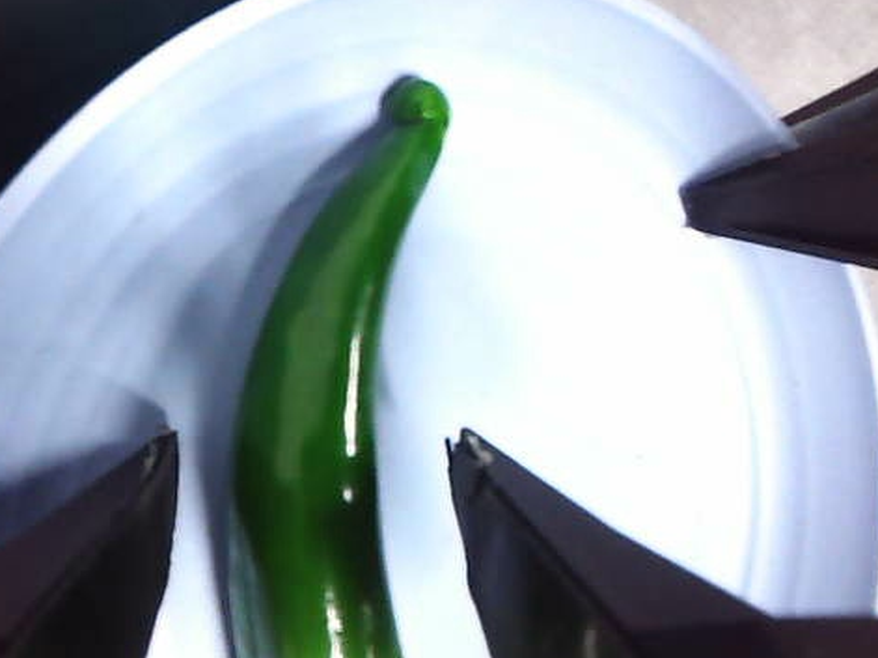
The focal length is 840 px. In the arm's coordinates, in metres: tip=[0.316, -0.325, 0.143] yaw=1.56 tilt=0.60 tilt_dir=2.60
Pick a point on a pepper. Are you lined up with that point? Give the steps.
Pepper: at (323, 435)
Spot straight below the gripper: (324, 491)
Error right in the picture ~ 0.000 m
Error up in the picture ~ 0.008 m
Picture right, in the arm's axes = (cos(yaw), sin(yaw)) = (cos(1.56), sin(1.56)) = (0.011, 1.000)
Picture up, in the arm's axes = (-sin(yaw), cos(yaw)) = (-1.000, 0.011)
Move = error right * picture right + error up * picture up = 0.000 * (0.011, 1.000) + 0.008 * (-1.000, 0.011) = (-0.008, 0.000) m
New position = tip + move = (0.316, -0.325) + (-0.008, 0.000) = (0.308, -0.325) m
Length of the move = sqrt((-0.008)**2 + 0.000**2) = 0.008 m
Lined up (within 0.02 m)? 0.008 < 0.02, so yes
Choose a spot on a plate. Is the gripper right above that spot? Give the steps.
Plate: at (601, 325)
Spot straight below the gripper: (324, 491)
Error right in the picture ~ 0.075 m
Error up in the picture ~ 0.031 m
Picture right, in the arm's axes = (cos(yaw), sin(yaw)) = (cos(1.56), sin(1.56)) = (0.011, 1.000)
Picture up, in the arm's axes = (-sin(yaw), cos(yaw)) = (-1.000, 0.011)
Move = error right * picture right + error up * picture up = 0.075 * (0.011, 1.000) + 0.031 * (-1.000, 0.011) = (-0.030, 0.075) m
New position = tip + move = (0.316, -0.325) + (-0.030, 0.075) = (0.286, -0.250) m
Length of the move = sqrt((-0.030)**2 + 0.075**2) = 0.081 m
Lined up (within 0.02 m)? 0.081 >= 0.02, so no
